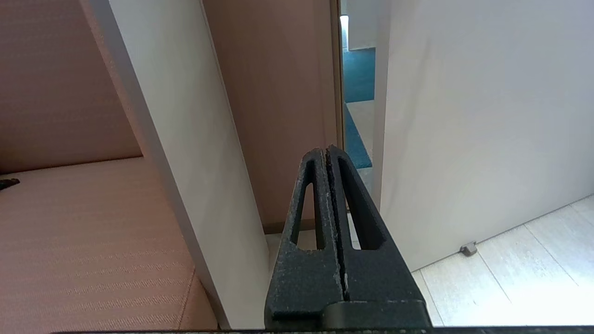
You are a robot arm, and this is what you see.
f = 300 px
From where this photo was taken, how far away is the spot at pixel (251, 277)?
=> 72.8 centimeters
At what distance from the camera does the pinkish seat seen at (83, 232) appear?
=> 58.3 centimeters
Depth to the spot at pixel (229, 260), please.
=> 57.2 centimeters
In this picture, how far from the camera is the spot at pixel (229, 288)?
=> 54.6 centimeters
